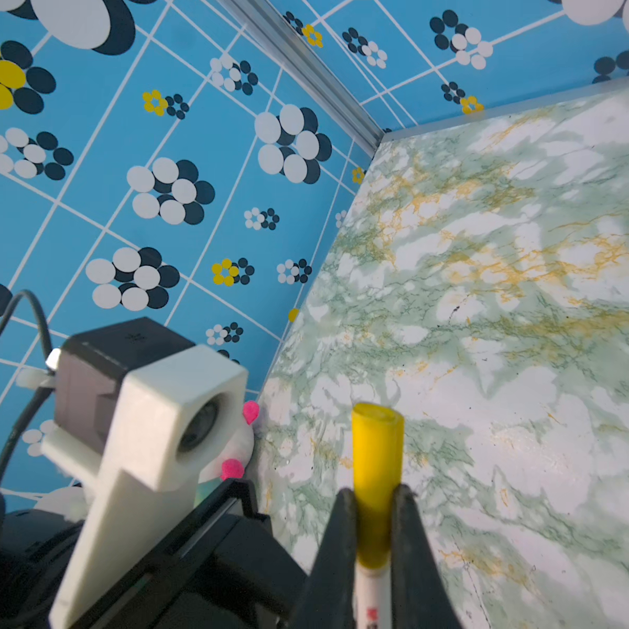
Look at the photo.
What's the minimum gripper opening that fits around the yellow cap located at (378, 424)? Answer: roughly 0.4 inches
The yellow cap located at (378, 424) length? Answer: roughly 1.5 inches
